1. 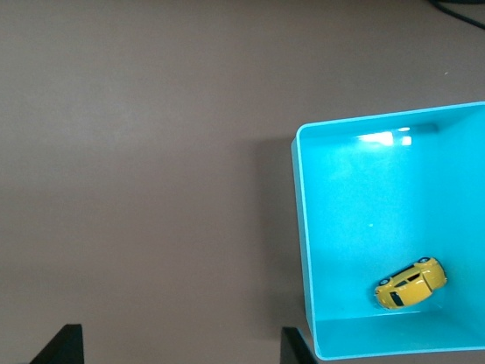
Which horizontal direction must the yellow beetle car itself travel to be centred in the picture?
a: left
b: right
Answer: a
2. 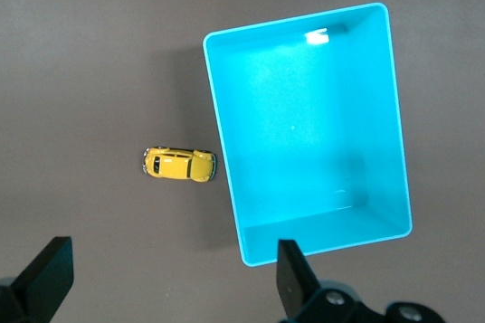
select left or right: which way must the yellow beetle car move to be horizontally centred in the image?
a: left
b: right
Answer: b
